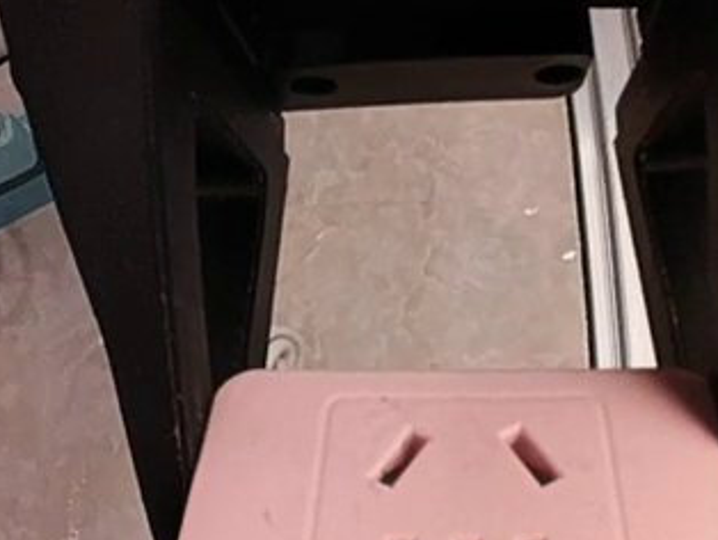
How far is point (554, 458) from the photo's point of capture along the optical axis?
0.255 ft

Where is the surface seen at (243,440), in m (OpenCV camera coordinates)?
(-0.012, 0.018, 0.083)

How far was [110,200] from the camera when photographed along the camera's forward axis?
83mm

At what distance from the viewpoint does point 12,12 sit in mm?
81

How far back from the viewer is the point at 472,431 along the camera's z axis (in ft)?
0.267

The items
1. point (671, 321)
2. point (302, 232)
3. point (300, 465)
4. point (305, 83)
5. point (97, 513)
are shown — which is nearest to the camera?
point (300, 465)

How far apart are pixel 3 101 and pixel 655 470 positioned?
53.5cm

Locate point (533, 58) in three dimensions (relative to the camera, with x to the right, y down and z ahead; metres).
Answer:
(0.026, -0.032, 0.116)

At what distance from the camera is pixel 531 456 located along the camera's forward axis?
0.080 metres

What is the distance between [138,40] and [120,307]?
0.028 m

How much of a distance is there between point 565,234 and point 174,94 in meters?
0.394

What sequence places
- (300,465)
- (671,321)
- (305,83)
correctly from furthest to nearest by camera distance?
(305,83) > (671,321) > (300,465)

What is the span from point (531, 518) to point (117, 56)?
0.062 m

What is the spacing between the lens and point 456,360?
0.437 m

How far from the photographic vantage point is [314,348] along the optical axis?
0.444 meters

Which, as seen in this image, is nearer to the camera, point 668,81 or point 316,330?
point 668,81

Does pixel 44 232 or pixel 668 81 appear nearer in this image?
pixel 668 81

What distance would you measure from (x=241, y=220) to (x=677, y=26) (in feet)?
0.218

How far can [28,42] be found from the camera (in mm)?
81

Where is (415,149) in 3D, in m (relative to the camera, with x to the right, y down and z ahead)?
(0.033, -0.072, 0.479)

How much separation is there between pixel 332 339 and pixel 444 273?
7.3cm

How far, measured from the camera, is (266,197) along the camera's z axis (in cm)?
12.2

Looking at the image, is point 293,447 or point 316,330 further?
point 316,330
